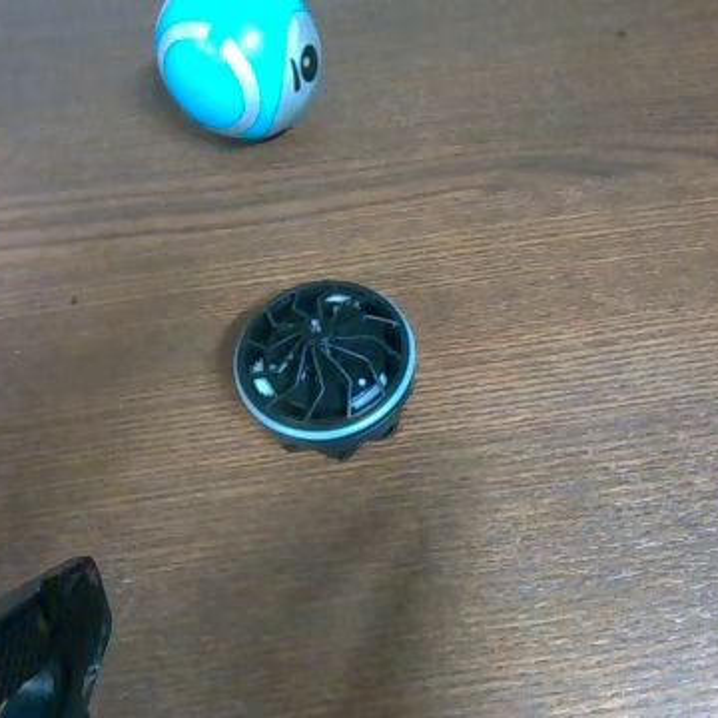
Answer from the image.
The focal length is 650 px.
Would the gripper's fingertips need to travel 4.7 cm or less in a straight line to reach the black finned disc?
A: No
B: Yes
=> A
From the black finned disc at (324, 361) to the blue ball at (238, 46): what is the 3D move in camera-relative left/right, up/down and forward/back?
A: 3.4 cm left, 10.7 cm up and 3.3 cm forward
B: 3.4 cm right, 10.7 cm up and 3.3 cm forward
C: 3.4 cm left, 10.7 cm down and 3.3 cm forward
D: 3.4 cm right, 10.7 cm down and 3.3 cm forward
=> A
